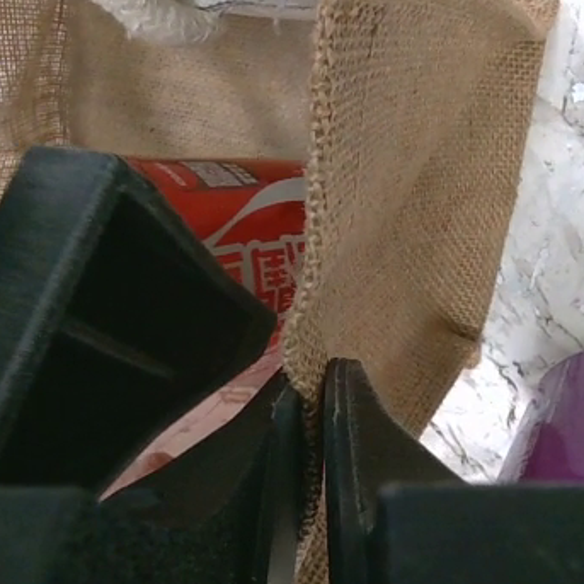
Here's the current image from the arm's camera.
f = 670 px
**Compute the distance along the gripper's forward axis from the finger tips to the canvas bag seen at <377, 65>.**
That'd be 3.1 centimetres.

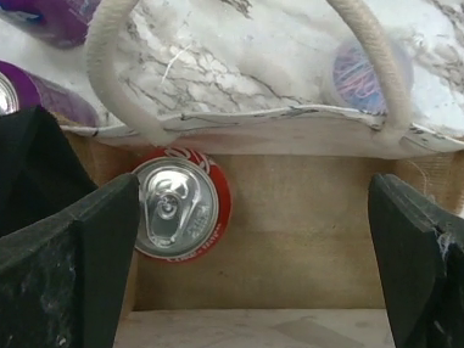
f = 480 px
**Compute the distance along the gripper's forward axis from the finger tips to the canvas bag seen at <300, 164>.**
That'd be 13.2 centimetres.

